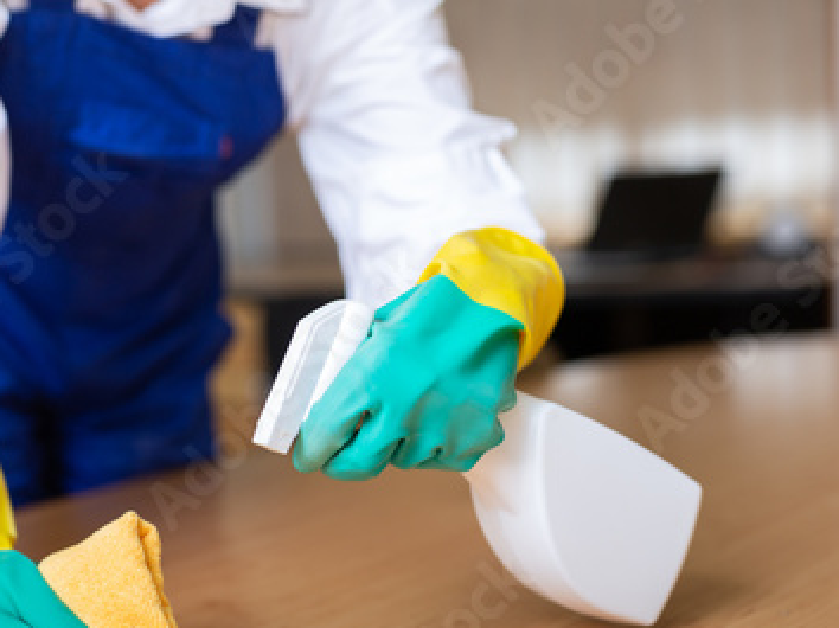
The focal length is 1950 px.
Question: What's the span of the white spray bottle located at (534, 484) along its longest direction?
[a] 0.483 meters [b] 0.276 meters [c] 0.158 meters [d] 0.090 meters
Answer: b

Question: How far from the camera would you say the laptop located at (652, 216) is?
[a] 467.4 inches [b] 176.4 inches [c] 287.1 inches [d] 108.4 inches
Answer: b

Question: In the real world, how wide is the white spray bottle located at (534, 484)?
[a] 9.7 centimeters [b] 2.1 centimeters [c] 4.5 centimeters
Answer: a

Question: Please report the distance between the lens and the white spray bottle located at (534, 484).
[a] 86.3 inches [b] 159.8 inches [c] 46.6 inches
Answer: c

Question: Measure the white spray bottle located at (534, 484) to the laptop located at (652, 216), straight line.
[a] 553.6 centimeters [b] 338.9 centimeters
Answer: b

